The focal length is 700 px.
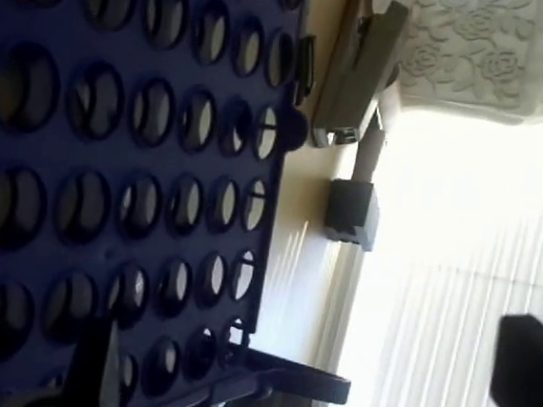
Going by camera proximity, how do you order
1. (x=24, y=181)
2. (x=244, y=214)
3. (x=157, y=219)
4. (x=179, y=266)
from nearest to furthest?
(x=24, y=181) < (x=157, y=219) < (x=179, y=266) < (x=244, y=214)

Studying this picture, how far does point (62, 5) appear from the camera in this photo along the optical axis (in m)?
0.212

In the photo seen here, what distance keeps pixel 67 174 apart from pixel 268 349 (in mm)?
410

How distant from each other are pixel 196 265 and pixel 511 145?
0.697 metres

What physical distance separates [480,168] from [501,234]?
8.7cm

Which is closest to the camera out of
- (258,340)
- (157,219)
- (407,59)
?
(157,219)

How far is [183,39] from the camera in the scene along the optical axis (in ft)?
0.899

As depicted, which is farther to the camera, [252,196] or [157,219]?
[252,196]

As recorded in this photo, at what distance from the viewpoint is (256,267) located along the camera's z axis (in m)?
0.365

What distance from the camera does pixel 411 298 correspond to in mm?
896

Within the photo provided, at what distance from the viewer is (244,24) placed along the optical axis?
1.028 feet

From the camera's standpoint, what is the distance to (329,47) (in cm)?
61.8

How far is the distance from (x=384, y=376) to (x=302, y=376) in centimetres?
51.7

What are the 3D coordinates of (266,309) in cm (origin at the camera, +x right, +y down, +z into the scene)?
(-0.5, 8.9, 58.3)

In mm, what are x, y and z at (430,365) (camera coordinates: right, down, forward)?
(191, 199, 874)

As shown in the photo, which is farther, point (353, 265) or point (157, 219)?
point (353, 265)

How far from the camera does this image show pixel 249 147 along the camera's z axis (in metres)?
0.336

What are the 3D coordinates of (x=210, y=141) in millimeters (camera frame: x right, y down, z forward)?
(-27, -27, 303)

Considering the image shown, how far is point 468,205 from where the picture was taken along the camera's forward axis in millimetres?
911

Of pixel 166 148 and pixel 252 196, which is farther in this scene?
pixel 252 196

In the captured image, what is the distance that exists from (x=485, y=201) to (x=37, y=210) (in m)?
0.768

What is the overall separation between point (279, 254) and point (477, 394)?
0.407 metres

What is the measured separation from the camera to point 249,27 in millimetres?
316
